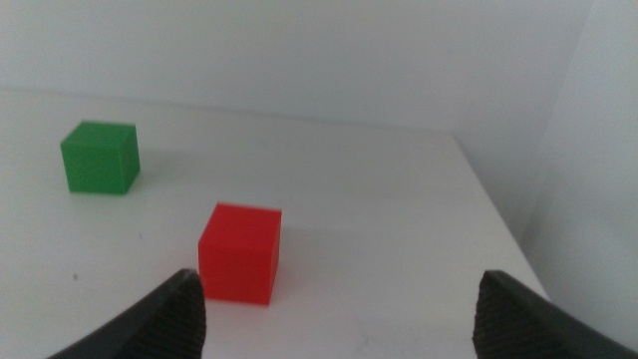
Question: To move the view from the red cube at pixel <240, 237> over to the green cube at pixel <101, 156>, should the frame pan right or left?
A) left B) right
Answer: A

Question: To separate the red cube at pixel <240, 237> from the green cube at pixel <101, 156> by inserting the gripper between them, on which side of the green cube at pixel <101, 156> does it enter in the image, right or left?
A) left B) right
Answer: B

